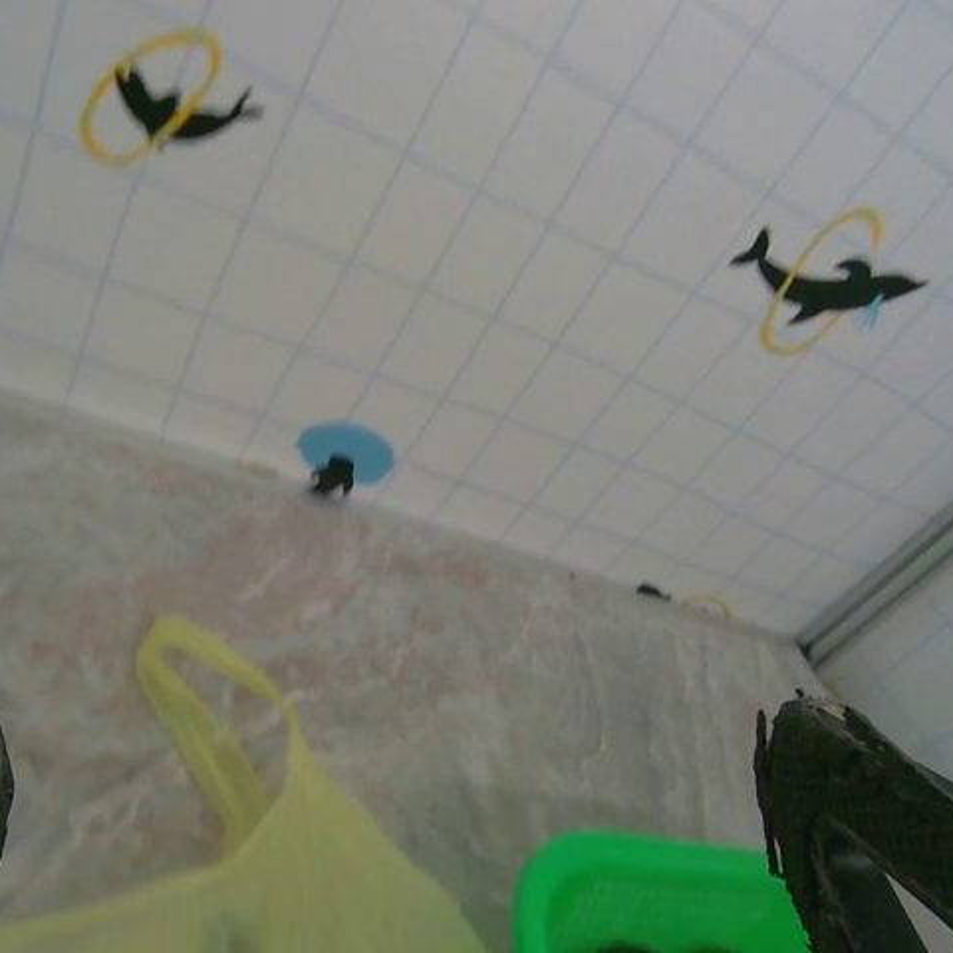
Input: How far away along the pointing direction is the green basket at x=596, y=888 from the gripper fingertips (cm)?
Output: 18.1 cm
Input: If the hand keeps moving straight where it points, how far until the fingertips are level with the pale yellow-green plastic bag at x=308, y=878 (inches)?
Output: 7.0 in
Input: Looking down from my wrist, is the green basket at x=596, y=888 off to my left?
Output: no
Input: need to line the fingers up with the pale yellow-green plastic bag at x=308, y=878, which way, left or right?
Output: left
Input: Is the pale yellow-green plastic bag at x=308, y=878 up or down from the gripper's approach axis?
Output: down
